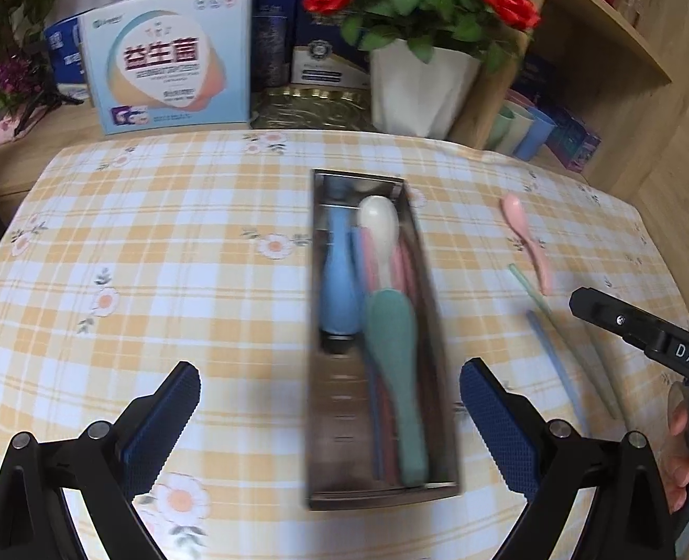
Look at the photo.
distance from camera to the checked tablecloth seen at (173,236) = 27.8cm
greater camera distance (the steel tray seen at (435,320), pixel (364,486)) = the steel tray seen at (435,320)
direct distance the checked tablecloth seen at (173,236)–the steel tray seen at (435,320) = 24.7cm
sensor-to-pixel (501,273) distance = 32.4cm
